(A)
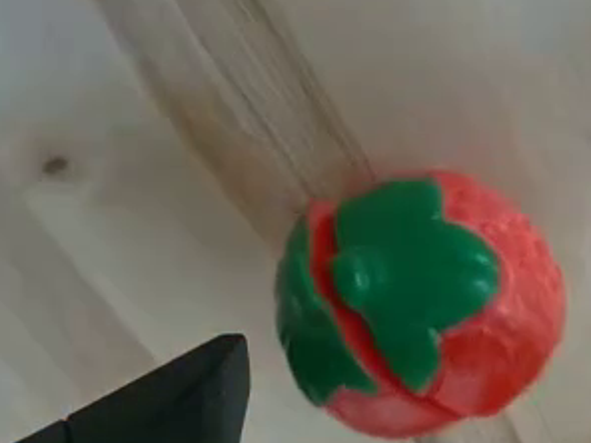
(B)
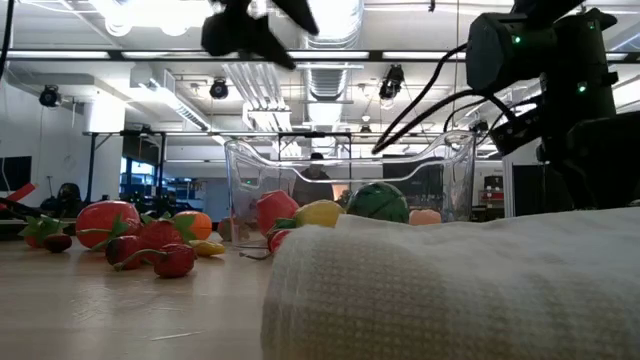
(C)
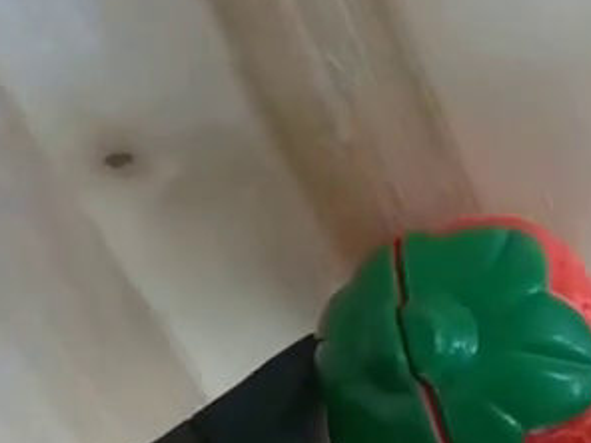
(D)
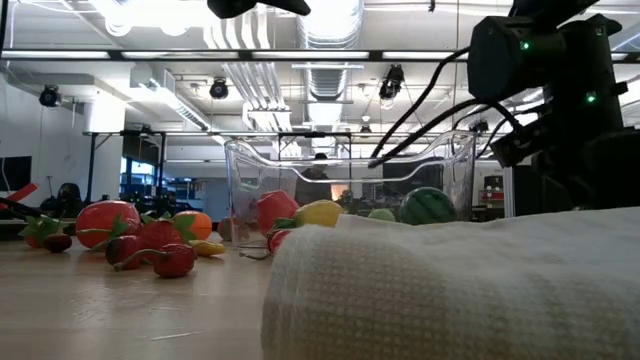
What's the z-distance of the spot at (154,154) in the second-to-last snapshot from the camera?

10.4 centimetres

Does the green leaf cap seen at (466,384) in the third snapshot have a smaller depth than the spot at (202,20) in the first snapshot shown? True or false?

true

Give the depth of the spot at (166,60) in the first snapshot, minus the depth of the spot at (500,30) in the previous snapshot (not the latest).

2.2 centimetres

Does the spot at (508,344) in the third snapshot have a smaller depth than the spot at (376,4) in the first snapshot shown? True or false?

true

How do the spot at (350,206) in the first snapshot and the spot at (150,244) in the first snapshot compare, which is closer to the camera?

the spot at (350,206) in the first snapshot

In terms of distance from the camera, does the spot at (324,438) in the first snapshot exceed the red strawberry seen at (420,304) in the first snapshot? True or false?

true

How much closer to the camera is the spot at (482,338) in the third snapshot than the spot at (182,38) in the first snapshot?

3.7 centimetres

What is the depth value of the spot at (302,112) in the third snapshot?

10.0 centimetres

